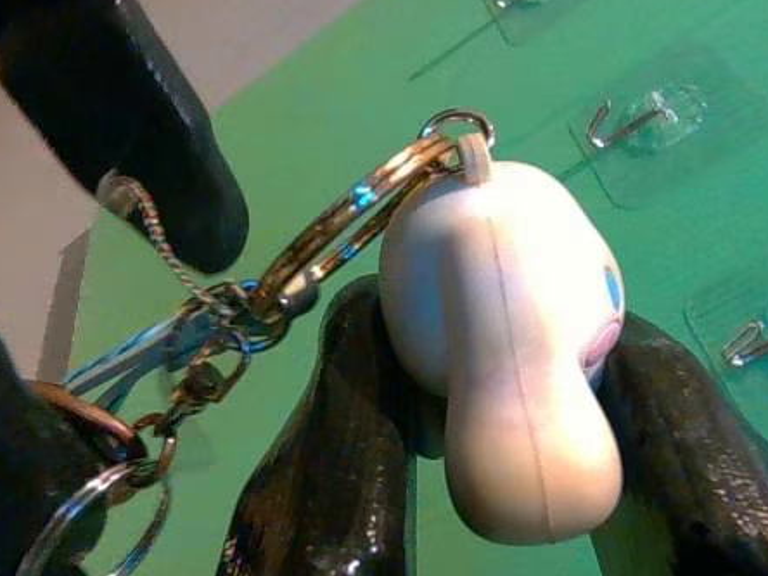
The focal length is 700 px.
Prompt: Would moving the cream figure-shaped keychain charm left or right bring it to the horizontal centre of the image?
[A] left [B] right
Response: A

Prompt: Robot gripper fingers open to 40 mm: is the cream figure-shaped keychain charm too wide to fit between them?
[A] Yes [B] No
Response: B

